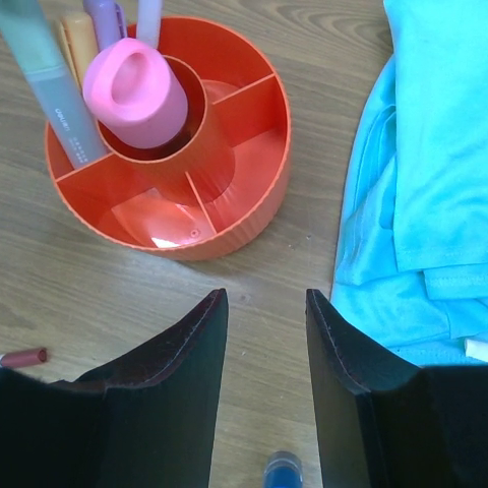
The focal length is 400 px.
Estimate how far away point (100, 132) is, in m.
0.212
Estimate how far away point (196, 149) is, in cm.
22.0
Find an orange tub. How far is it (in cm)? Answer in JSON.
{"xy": [219, 198], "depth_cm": 30.0}
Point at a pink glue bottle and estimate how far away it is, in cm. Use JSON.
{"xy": [132, 92], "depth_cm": 17.7}
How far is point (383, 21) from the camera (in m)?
0.345
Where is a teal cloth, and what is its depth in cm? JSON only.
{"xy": [478, 244], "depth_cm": 29.5}
